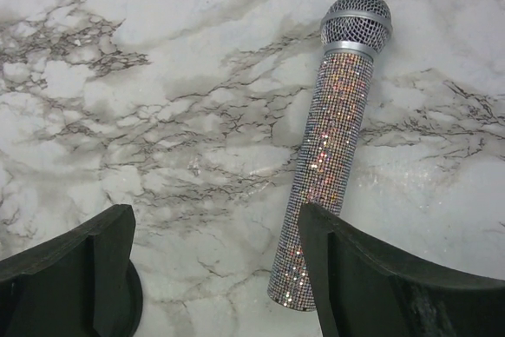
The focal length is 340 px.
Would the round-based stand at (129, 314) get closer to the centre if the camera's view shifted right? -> No
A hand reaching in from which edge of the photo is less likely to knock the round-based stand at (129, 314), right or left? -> Right
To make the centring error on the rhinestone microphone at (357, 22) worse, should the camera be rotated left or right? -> Left
